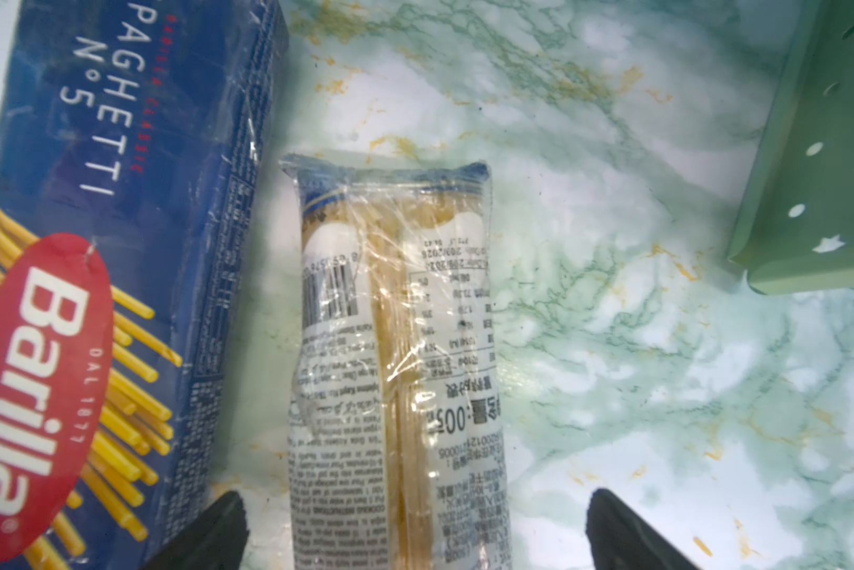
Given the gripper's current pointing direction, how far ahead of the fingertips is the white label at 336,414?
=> Something like 1.0in.
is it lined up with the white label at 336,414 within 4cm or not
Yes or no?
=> Yes
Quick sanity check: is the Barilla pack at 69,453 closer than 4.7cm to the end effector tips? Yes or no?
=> No
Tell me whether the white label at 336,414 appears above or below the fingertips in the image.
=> The white label at 336,414 appears above the fingertips in the image.
